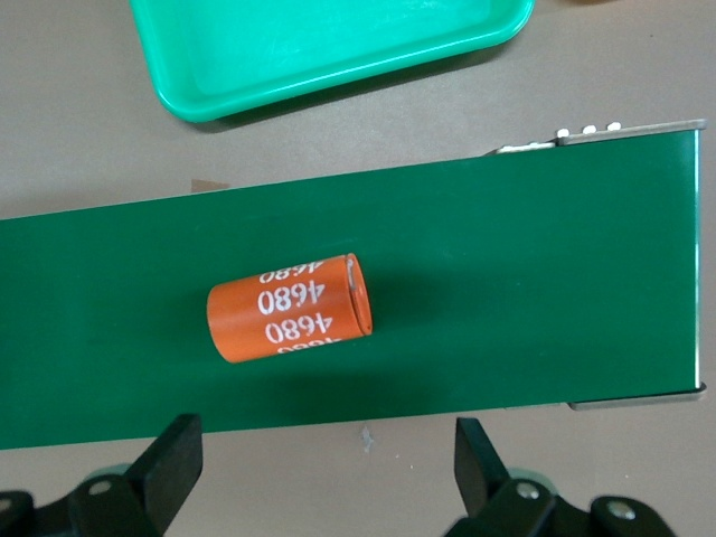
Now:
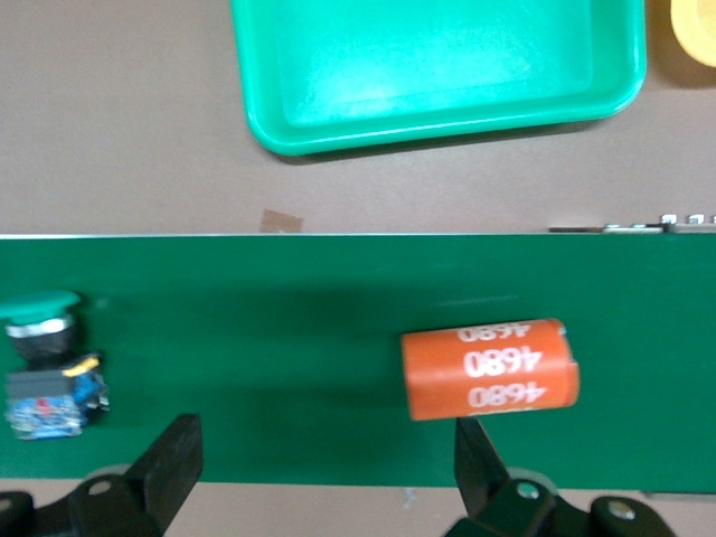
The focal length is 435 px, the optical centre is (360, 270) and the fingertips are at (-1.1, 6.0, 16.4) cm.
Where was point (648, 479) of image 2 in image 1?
[569, 391]
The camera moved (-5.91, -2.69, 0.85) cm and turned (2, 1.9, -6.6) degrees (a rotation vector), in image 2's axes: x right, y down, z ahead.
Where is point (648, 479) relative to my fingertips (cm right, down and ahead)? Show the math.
Same point in image 1: (569, 391)
Lens distortion: small
Corrected for the turn = (569, 391) rotated by (-2, -1.9, 6.6) degrees = (538, 428)
Disparity in x = 538 - 648 = -110 px
Pixels from centre = 538 - 360 = 178 px
Depth = (focal length * move right - pixels from centre * move ahead) / disparity = (435 * (-5.91) - 178 * 0.85) / (-110) = (-2570.85 - 151.3) / (-110) = -2722.15 / (-110) = 24.7 cm
Right of the camera ≈ 16.6 cm
Down from the camera ≈ 12.1 cm
From the fingertips = (right, down, depth) - fingertips = (16.6, 12.1, 24.7) - (-1.1, 6.0, 16.4) = (17.7, 6.1, 8.3) cm
Between the fingers? no
